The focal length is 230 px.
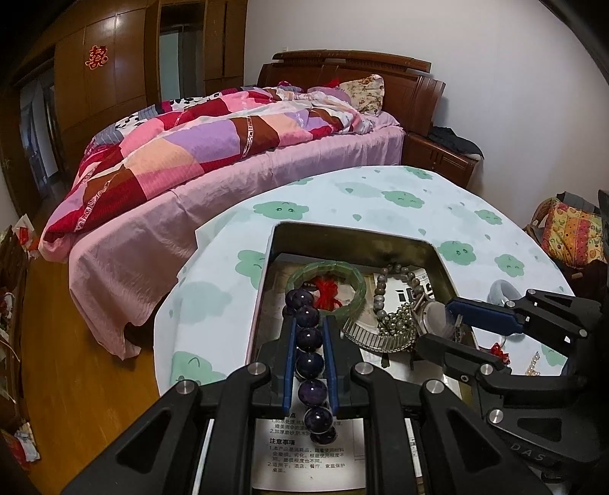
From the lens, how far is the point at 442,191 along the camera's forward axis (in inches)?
14.16

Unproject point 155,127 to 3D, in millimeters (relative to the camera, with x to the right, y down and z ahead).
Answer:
(-601, -533, 667)

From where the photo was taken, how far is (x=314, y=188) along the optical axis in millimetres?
321

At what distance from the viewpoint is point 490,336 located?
0.564 feet

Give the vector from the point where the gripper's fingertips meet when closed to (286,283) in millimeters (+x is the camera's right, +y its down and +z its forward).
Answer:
(-17, -17, 66)

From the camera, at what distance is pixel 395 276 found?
0.22 meters

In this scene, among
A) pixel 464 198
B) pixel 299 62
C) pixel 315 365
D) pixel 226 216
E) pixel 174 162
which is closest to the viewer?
pixel 315 365

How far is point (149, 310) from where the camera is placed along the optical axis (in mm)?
628

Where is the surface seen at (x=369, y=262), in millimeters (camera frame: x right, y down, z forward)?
(60, 0, 219)

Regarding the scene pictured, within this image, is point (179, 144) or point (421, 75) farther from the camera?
point (421, 75)

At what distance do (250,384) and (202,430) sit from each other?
1.02 inches

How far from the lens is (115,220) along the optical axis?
479 millimetres

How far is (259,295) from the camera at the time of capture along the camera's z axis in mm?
132

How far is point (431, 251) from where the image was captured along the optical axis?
193 millimetres

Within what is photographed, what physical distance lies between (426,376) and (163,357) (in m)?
0.23

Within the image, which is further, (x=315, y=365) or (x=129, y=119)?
(x=129, y=119)

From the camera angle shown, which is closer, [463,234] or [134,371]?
[463,234]

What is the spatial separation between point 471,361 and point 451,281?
0.282 ft

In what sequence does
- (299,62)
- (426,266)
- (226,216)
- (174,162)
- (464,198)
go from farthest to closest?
(299,62)
(174,162)
(464,198)
(226,216)
(426,266)

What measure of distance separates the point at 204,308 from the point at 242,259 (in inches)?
2.37

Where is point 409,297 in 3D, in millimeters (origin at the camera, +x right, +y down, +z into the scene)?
(94, 32, 199)

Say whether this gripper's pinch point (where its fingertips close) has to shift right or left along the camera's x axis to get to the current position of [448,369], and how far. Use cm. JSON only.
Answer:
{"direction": "right", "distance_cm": 7.2}

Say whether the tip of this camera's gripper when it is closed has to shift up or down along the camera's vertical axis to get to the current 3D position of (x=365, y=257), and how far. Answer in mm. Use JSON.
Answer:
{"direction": "up", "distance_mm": 39}

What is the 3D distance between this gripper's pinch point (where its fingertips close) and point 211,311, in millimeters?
86

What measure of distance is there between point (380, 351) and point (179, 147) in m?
0.76

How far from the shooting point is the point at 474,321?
0.12 meters

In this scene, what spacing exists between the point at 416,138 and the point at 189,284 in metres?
1.63
